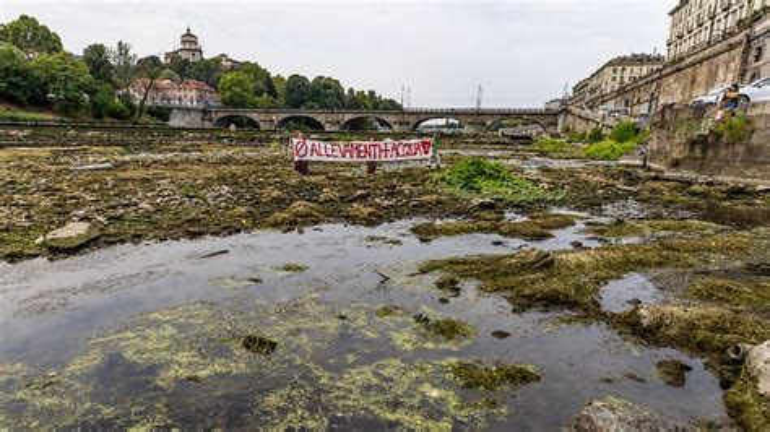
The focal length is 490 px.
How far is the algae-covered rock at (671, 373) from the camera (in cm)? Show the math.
Edges: (655, 364), (685, 379)
Real size ≈ 33.1 cm
Size in pixels = √((685 - 655)² + (379 - 364)²) = 34 px
Depth = focal length × real size / size in pixels = 490 × 33.1 / 34 = 477.0 cm
